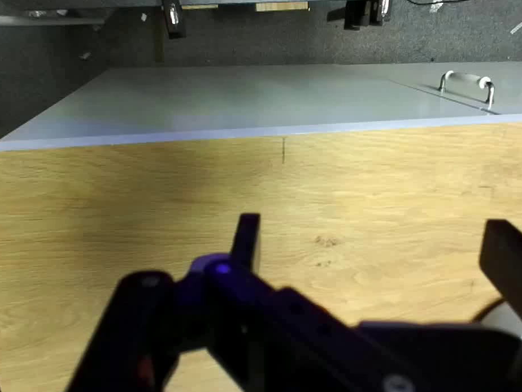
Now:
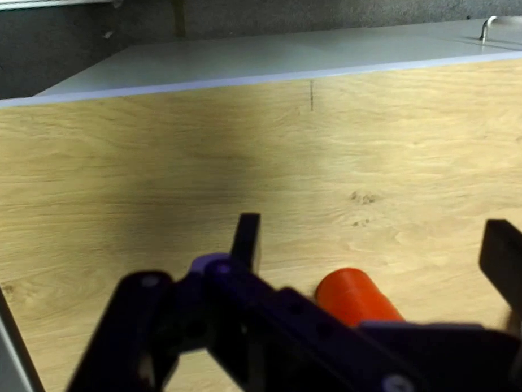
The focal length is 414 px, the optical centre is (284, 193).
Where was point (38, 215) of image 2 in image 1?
[20, 250]
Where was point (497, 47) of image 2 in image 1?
[452, 100]
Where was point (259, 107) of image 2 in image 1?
[235, 159]
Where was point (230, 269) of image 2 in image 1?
on the gripper
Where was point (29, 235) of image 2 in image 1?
[9, 269]
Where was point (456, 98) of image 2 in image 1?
[410, 156]
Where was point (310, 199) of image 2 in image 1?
[278, 242]
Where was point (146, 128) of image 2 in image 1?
[130, 174]
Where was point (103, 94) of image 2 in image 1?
[91, 142]
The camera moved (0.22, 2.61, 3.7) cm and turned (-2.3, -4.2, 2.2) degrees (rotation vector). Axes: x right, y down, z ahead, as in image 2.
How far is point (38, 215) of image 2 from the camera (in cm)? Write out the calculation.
In image 1: (20, 250)
Lens distortion: small
Without the rotation = (20, 250) rotated by (2.3, 4.2, -2.2) degrees = (64, 240)
Parallax in x = 64 - 38 = 26 px
Pixels from centre = 64 - 284 = -220 px
Depth = (focal length * move right - pixels from centre * move ahead) / parallax = (414 * 0.22 - (-220) * 3.7) / 26 = (91.08 - (-814)) / 26 = 905.08 / 26 = 34.8 cm
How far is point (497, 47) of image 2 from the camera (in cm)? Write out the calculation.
In image 1: (452, 100)
Lens distortion: small
Without the rotation = (452, 100) rotated by (2.3, 4.2, -2.2) degrees = (486, 72)
Parallax in y = 72 - 47 = 25 px
Pixels from centre = 72 - 193 = -121 px
Depth = (focal length * move down - pixels from centre * move ahead) / parallax = (414 * 2.61 - (-121) * 3.7) / 25 = (1080.54 - (-447.7)) / 25 = 1528.24 / 25 = 61.1 cm
